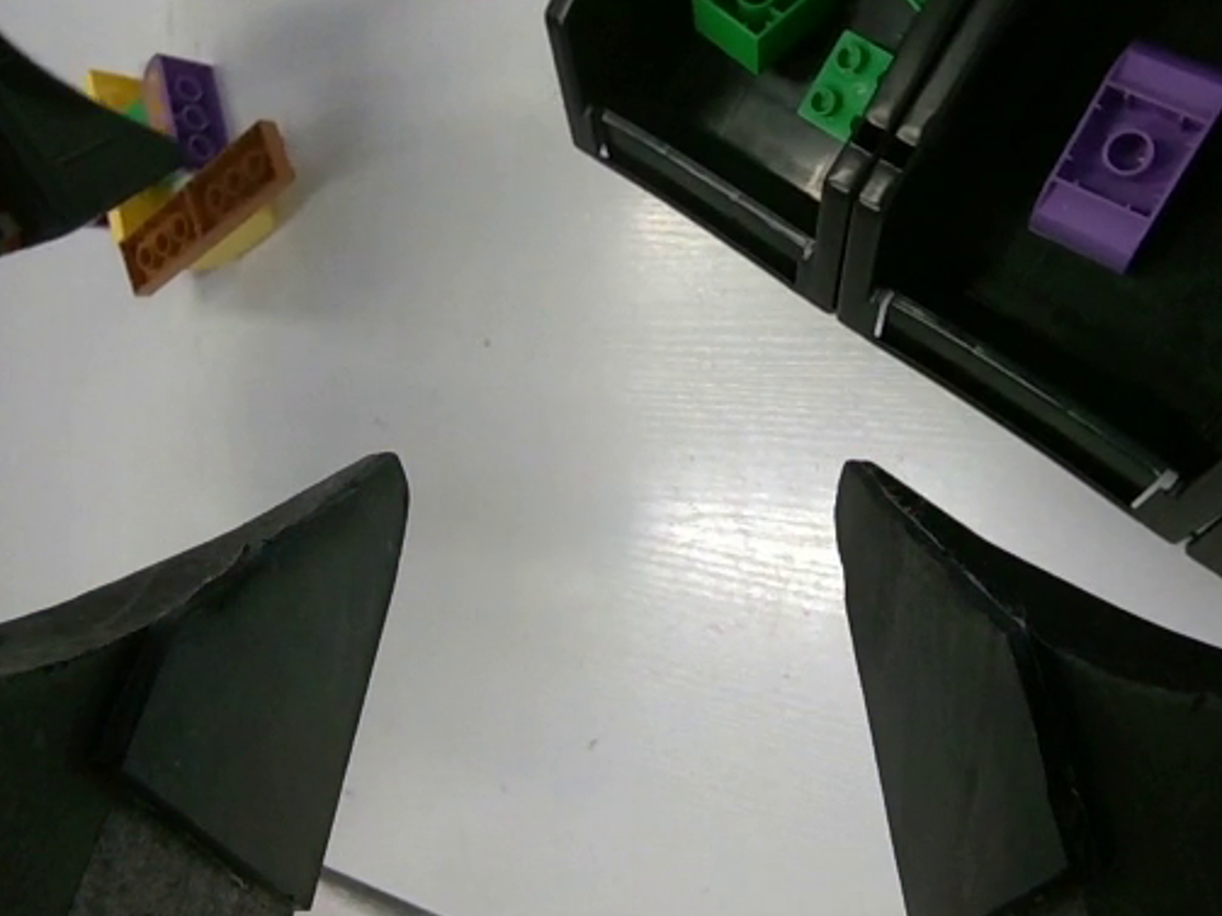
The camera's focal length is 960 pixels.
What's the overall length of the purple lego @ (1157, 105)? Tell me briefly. Best guess, 6.0 centimeters.
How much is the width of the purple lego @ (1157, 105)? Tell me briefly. Maybe 3.1 centimeters.
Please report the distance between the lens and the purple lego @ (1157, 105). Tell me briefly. Close to 26.6 centimeters.
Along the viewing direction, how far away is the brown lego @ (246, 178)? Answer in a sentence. It's about 44.3 centimeters away.
